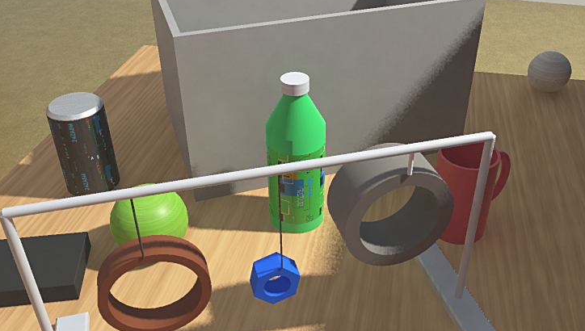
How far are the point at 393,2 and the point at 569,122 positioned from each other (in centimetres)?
32.8

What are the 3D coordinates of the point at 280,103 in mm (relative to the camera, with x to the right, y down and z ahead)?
(-12, -65, 623)

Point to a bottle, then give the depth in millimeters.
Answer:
(294, 144), 621 millimeters

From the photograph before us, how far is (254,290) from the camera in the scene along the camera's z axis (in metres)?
0.516

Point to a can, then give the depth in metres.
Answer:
(83,143), 0.703 metres

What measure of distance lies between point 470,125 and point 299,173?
1.197 feet

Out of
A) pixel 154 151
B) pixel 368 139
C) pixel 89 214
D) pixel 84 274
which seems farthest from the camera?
pixel 154 151

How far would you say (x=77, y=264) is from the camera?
0.623 meters

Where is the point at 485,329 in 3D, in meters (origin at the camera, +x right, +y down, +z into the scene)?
(0.182, 0.156, 0.557)

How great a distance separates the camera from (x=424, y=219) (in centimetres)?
54.2

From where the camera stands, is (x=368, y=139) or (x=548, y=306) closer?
(x=548, y=306)

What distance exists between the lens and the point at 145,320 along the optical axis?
514mm

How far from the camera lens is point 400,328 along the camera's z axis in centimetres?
57.5

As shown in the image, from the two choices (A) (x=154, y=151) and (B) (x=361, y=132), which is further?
(A) (x=154, y=151)

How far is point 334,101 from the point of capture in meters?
0.726

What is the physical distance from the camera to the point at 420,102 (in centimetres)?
76.9

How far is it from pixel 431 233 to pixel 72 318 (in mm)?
353

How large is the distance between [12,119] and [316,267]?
6.361 ft

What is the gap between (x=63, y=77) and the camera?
2.526 meters
